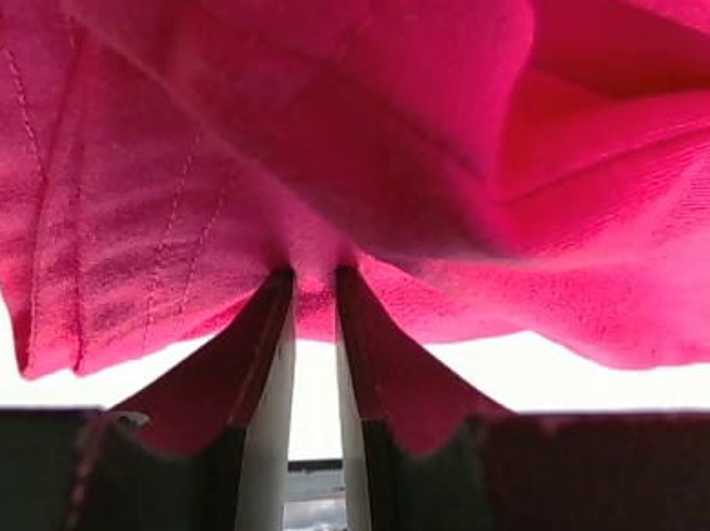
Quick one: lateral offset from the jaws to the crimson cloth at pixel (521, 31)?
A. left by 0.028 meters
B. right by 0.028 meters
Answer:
B
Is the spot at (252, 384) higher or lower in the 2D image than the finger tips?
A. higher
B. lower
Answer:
B
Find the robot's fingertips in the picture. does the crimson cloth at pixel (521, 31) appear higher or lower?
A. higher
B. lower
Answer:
A
